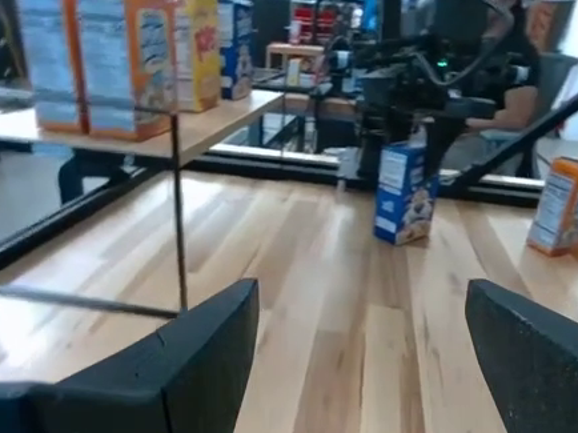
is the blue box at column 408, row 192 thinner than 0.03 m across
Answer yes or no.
no
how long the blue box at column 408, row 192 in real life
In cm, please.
approx. 12.9 cm
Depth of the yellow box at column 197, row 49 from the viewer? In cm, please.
approx. 45.3 cm
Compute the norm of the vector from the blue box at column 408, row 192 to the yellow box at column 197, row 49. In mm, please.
approx. 286 mm
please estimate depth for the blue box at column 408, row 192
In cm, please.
approx. 52.7 cm
